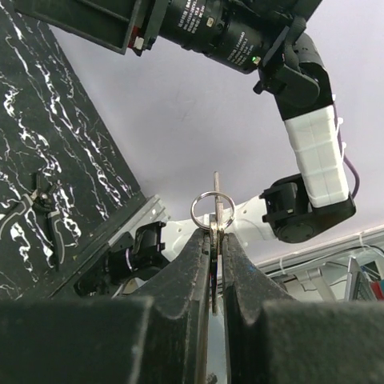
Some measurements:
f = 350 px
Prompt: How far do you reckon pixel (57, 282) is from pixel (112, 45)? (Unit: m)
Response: 0.433 metres

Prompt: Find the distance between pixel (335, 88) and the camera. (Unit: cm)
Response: 70.1 centimetres

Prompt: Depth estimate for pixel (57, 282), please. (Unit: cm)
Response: 57.9 centimetres

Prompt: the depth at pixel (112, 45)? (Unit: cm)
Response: 27.1 centimetres

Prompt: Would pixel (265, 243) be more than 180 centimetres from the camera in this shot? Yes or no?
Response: No

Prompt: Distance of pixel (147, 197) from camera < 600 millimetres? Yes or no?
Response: No

